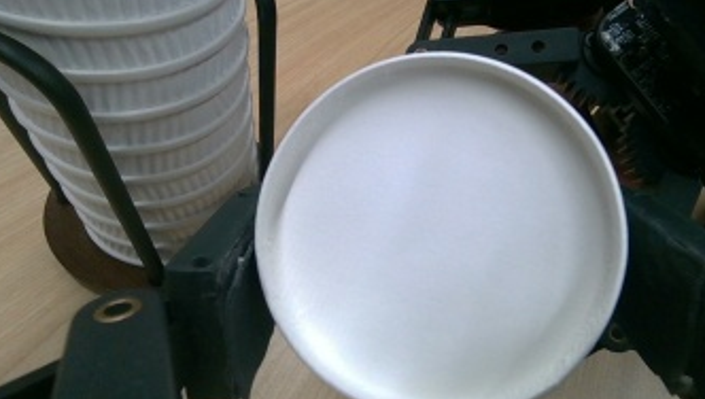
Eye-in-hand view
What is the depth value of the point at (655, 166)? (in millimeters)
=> Approximately 112mm.
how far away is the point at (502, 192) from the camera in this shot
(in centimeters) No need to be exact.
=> Looks like 7cm.
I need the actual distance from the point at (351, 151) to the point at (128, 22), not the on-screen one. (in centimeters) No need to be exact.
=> Around 8cm, point to point.
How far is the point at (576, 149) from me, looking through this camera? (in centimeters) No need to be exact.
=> Roughly 7cm from the viewpoint.
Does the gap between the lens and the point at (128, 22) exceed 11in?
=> nope
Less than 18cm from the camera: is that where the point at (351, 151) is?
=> yep
